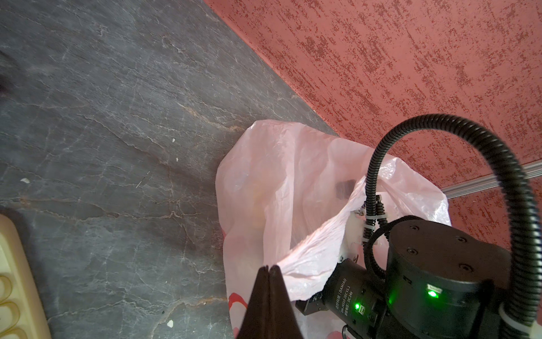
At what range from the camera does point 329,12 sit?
1.469ft

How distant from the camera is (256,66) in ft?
1.639

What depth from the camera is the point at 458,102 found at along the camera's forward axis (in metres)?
0.529

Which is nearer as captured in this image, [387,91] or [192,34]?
[192,34]

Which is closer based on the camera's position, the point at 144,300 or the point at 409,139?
the point at 144,300

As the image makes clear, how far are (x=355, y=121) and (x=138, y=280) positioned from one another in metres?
0.668

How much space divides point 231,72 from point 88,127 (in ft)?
0.938

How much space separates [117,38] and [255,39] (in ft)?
1.122

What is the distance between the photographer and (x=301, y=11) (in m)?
0.458

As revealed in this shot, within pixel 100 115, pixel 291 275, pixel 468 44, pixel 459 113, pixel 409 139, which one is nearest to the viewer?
pixel 291 275

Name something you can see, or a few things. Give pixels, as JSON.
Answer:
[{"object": "black motor housing", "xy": [346, 290]}]

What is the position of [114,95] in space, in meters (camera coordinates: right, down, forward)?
(-0.206, -0.092, 0.254)

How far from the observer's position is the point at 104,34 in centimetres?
27.6

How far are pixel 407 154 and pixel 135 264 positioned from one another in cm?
82.7

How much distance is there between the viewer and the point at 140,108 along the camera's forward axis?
0.268 meters

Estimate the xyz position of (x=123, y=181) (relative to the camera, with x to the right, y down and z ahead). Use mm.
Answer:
(-171, 14, 224)

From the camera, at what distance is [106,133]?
23.1 cm

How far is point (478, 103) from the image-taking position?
0.520m
